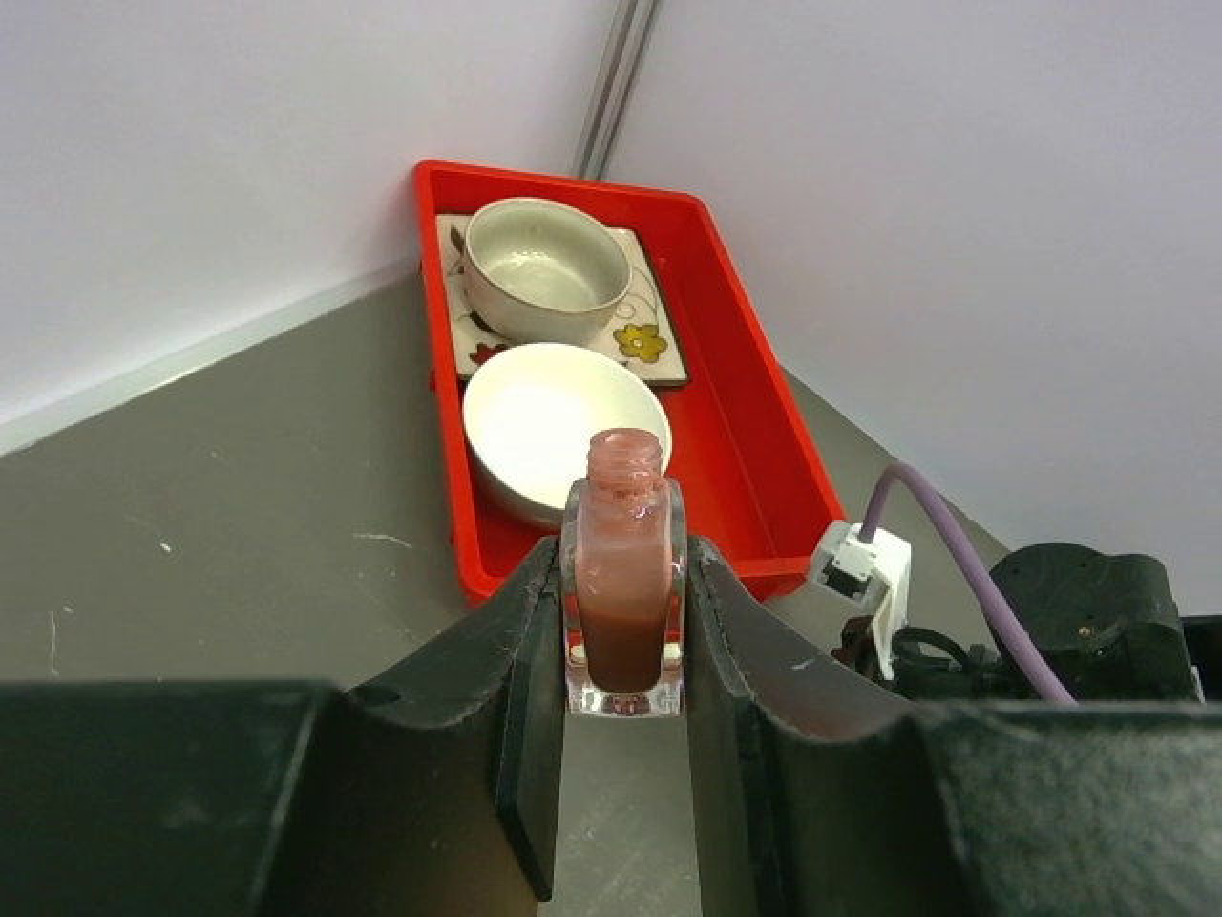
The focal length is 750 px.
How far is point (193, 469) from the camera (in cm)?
51.8
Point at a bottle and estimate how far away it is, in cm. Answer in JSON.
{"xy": [625, 526], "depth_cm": 11.7}
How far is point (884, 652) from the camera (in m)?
0.387
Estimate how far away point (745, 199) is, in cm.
76.6
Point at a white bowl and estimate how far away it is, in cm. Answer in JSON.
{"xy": [545, 268], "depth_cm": 68.9}
